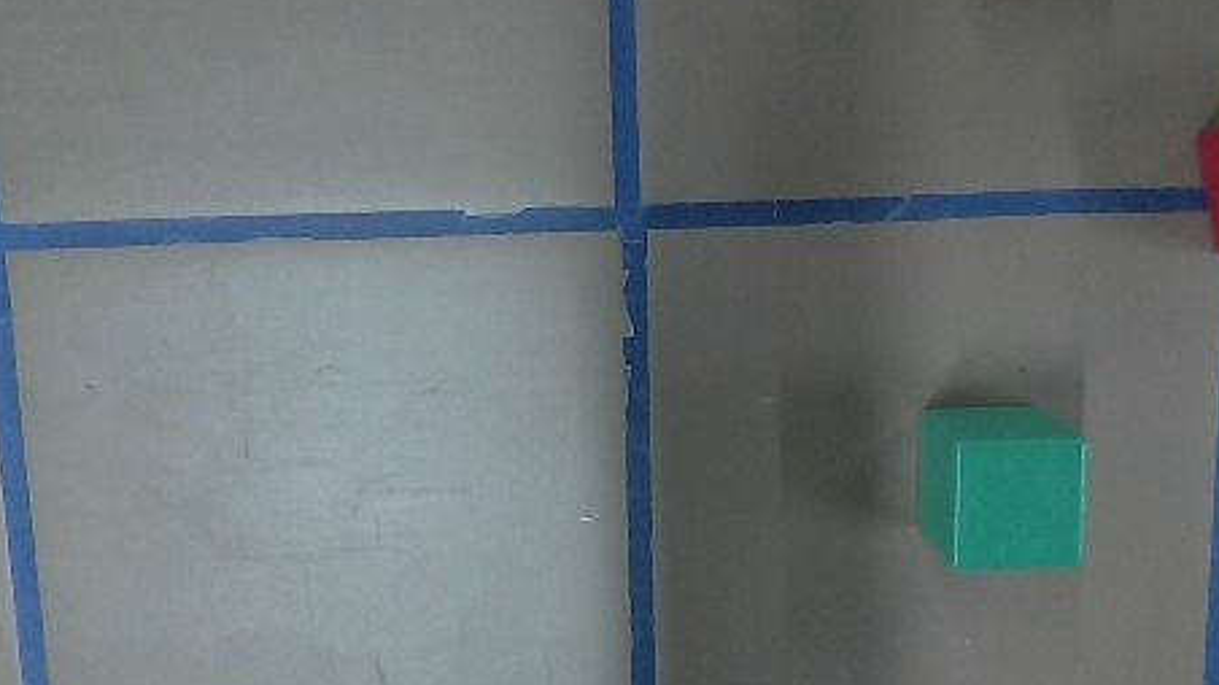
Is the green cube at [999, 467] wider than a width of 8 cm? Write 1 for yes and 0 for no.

0

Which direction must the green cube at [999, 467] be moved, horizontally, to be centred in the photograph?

left

